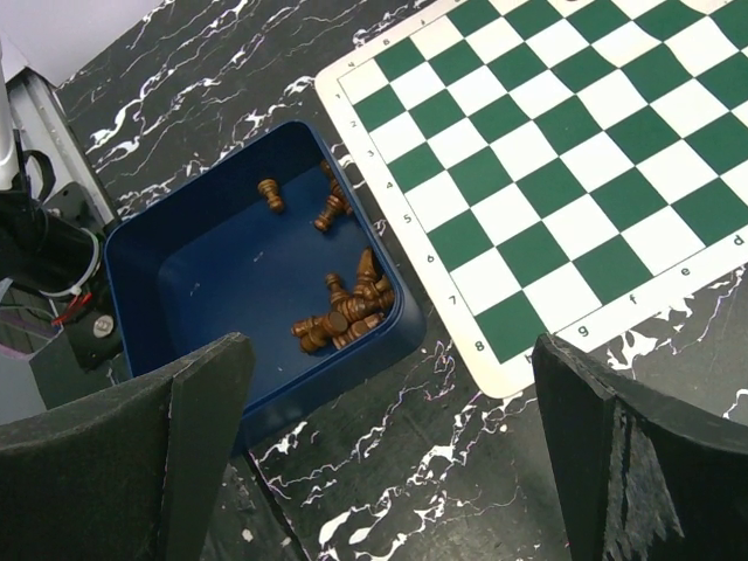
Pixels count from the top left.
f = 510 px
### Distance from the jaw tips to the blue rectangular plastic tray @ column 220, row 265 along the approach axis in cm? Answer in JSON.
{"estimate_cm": 19.7}

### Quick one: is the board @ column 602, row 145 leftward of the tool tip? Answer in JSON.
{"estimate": false}

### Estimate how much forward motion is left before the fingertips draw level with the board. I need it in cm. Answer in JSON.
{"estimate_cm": 22.3}

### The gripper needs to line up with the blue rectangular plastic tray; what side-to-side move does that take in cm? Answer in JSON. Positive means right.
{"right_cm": -14.9}

